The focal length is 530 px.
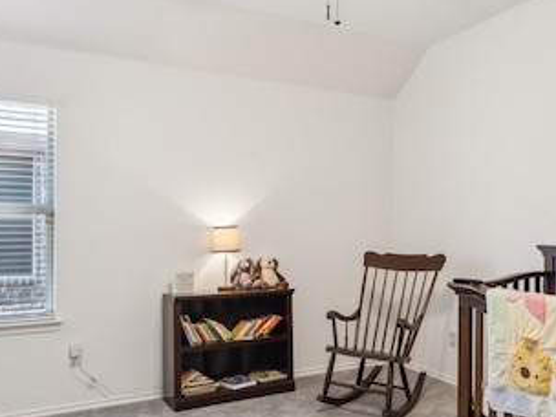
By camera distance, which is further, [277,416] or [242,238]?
[242,238]

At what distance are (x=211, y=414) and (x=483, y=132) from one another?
8.70 ft

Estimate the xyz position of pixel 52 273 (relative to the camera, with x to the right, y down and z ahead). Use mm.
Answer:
(-1439, 425, 3459)

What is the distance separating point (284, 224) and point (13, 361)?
206 cm

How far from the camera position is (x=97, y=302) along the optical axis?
3534 millimetres

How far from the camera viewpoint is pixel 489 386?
2.47 metres

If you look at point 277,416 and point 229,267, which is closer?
point 277,416

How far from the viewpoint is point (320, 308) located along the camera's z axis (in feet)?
14.0

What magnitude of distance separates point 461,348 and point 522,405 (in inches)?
17.0

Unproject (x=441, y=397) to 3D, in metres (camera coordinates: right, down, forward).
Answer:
(1.14, 1.32, 3.53)

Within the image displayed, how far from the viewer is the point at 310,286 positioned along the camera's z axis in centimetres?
423

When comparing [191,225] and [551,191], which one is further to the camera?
[191,225]

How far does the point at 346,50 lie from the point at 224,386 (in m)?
2.62

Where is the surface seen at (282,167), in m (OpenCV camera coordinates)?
(0.05, -0.32, 4.18)

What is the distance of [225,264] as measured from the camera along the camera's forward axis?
3.89 meters

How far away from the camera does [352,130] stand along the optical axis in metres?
4.47

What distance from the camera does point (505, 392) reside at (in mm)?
2384

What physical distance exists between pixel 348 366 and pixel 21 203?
8.92 feet

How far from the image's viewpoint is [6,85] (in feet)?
11.2

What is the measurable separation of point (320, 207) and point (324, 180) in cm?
23

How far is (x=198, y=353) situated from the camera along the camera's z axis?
3.71 metres
